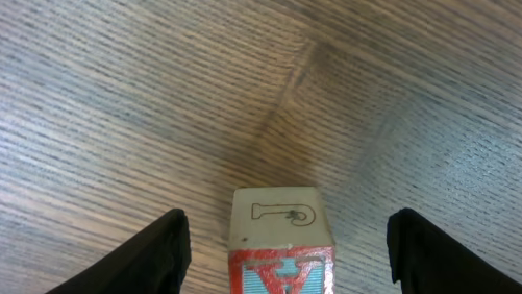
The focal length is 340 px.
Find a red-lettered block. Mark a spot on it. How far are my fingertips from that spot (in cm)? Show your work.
Where the fingertips would meet: pixel (292, 227), depth ≈ 9.5 cm
Red-lettered block: pixel (280, 240), depth ≈ 9.2 cm
Forward = object depth − fingertip depth = 9.2 − 9.5 = -0.3 cm
Right of the fingertips ≈ -0.3 cm
Down from the fingertips ≈ 0.3 cm
Total distance = √(forward² + right² + down²) = √((-0.3)² + (-0.3)² + 0.3²) = 0.5 cm
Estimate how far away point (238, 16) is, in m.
0.100
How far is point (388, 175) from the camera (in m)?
0.120
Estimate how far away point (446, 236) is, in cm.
7.5
